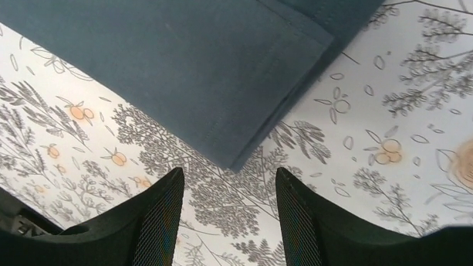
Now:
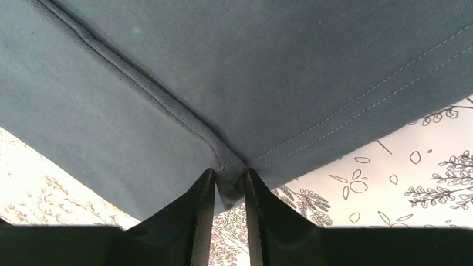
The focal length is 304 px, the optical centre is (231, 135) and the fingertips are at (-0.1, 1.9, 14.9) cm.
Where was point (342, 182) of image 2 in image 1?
[327, 105]
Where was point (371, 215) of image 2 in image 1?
[362, 136]
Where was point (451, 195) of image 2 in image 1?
[423, 95]
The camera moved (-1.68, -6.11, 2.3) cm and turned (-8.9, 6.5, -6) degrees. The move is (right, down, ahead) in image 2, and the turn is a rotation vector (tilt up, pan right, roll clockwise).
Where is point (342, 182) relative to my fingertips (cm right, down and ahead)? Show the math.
Same point in image 1: (327, 105)
Lens distortion: small
With the camera's turn undone = (327, 105) rotated by (8.9, -6.5, 6) degrees = (297, 66)
Shift in y = 66 − 182 = -116 px
Pixels from centre = 66 − 135 = -69 px
Depth = (focal length × move down − pixels from centre × move ahead) / shift = (304 × (-6.11) − (-69) × 2.3) / (-116) = (-1857.44 − (-158.7)) / (-116) = -1698.74 / (-116) = 14.6 cm
Right of the camera = (x − centre x) × depth / focal length = (342 − 231) × 14.6 / 304 = 5.3 cm
Down from the camera = (y − centre y) × depth / focal length = (182 − 135) × 14.6 / 304 = 2.3 cm
Offset = (right, down, depth) − fingertips = (5.3, 2.3, 14.6) − (-0.1, 1.9, 14.9) = (5.4, 0.4, -0.3) cm
Would the fingertips close on that exact spot? no
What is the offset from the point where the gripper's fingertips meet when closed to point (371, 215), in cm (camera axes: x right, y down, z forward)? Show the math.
Same point in image 1: (362, 136)
Lens distortion: small
With the camera's turn undone = (362, 136) rotated by (8.9, -6.5, 6) degrees = (325, 101)
Shift in y = 101 − 215 = -114 px
Pixels from centre = 101 − 135 = -34 px
Depth = (focal length × move down − pixels from centre × move ahead) / shift = (304 × (-6.11) − (-34) × 2.3) / (-114) = (-1857.44 − (-78.2)) / (-114) = -1779.24 / (-114) = 15.6 cm
Right of the camera = (x − centre x) × depth / focal length = (371 − 231) × 15.6 / 304 = 7.2 cm
Down from the camera = (y − centre y) × depth / focal length = (215 − 135) × 15.6 / 304 = 4.1 cm
Offset = (right, down, depth) − fingertips = (7.2, 4.1, 15.6) − (-0.1, 1.9, 14.9) = (7.3, 2.2, 0.7) cm
Would the fingertips close on that exact spot? no
